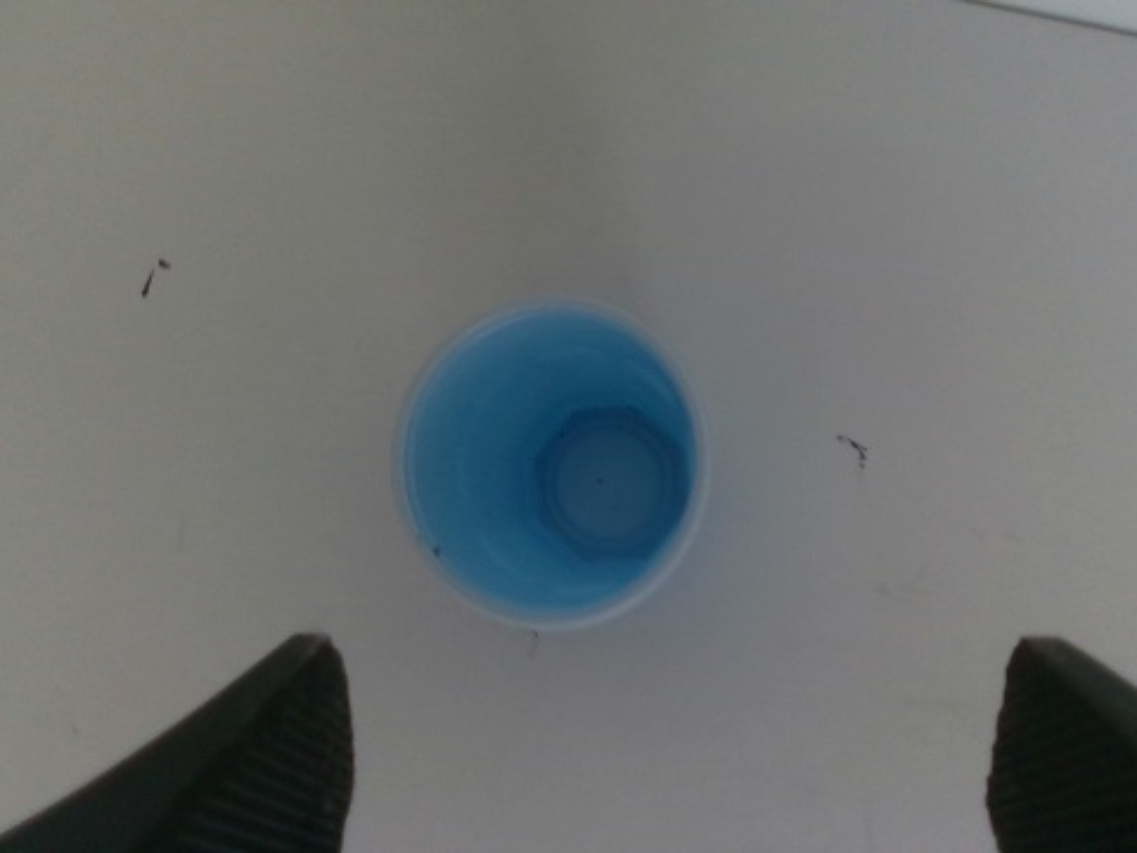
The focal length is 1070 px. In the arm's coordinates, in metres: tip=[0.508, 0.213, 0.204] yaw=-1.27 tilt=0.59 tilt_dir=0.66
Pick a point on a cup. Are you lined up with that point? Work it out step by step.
Cup: at (548, 465)
Spot straight below the gripper: (795, 665)
Offset right in the picture ≈ -0.069 m
Offset up in the picture ≈ 0.056 m
Picture right, in the arm's axes = (cos(yaw), sin(yaw)) = (cos(-1.27), sin(-1.27)) = (0.296, -0.955)
Picture up, in the arm's axes = (-sin(yaw), cos(yaw)) = (0.955, 0.296)
Move = offset right · picture right + offset up · picture up = -0.069 · (0.296, -0.955) + 0.056 · (0.955, 0.296) = (0.033, 0.082) m
New position = tip + move = (0.508, 0.213) + (0.033, 0.082) = (0.541, 0.295) m
Length of the move = √(0.033² + 0.082²) = 0.088 m
Lined up (within 0.02 m)? 0.088 ≥ 0.02, so no
